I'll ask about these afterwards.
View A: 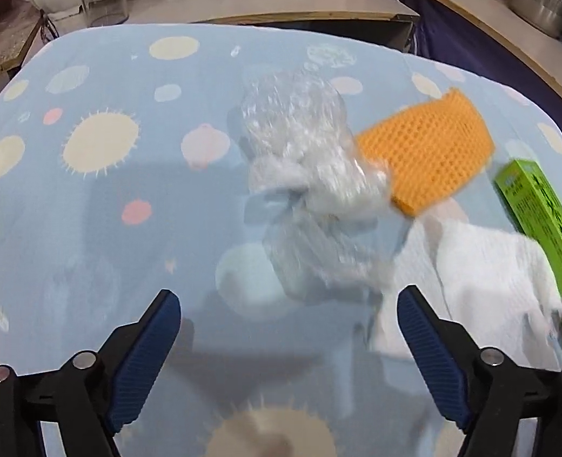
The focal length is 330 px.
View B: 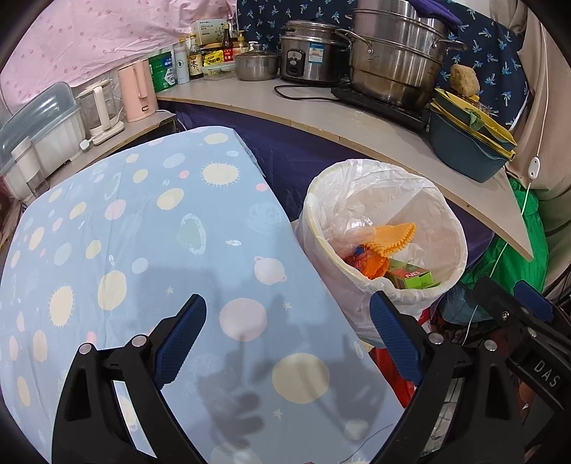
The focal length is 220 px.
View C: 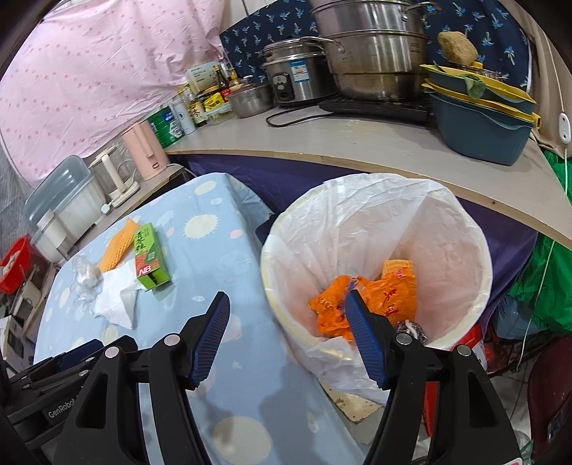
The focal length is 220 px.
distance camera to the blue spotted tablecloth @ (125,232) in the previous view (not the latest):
25.4 centimetres
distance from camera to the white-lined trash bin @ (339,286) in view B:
22.9 centimetres
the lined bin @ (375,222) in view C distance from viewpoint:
31.1 centimetres
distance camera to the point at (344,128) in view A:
17.3 centimetres
